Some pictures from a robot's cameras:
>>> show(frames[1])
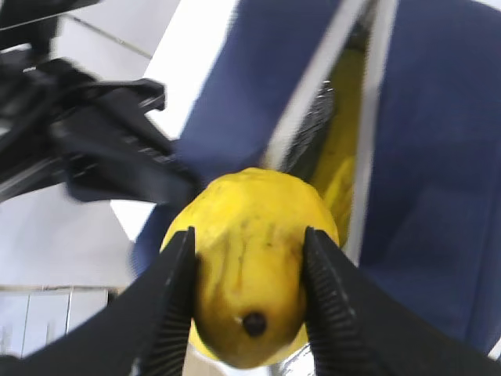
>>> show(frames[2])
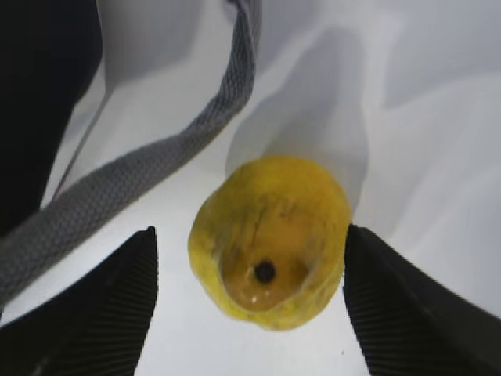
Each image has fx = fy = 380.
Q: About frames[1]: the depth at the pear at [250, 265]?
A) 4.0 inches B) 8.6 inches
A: A)
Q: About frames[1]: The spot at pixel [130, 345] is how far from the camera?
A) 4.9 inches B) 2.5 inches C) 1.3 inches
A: B)
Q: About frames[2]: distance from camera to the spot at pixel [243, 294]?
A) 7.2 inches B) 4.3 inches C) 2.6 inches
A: B)
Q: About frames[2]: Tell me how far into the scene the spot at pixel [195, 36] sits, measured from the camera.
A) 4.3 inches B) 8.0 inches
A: B)
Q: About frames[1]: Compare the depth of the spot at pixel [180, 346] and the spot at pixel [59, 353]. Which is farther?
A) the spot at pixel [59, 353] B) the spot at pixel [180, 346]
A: B)
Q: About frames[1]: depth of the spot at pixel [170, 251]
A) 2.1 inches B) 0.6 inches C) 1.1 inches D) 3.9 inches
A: D)
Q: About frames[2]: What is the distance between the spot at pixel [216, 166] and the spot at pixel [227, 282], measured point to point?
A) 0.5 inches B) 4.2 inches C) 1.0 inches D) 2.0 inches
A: B)
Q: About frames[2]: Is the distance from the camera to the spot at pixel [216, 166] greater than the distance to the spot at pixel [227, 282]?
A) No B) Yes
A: B)
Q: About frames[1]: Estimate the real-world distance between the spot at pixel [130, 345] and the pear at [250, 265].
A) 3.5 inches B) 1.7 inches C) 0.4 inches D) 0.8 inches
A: B)
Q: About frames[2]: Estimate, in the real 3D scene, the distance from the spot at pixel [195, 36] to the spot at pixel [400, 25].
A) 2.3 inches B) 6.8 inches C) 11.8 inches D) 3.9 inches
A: D)
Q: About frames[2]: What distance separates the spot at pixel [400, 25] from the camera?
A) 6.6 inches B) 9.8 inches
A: A)
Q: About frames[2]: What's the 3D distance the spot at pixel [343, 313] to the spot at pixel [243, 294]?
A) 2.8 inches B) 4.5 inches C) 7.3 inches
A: B)
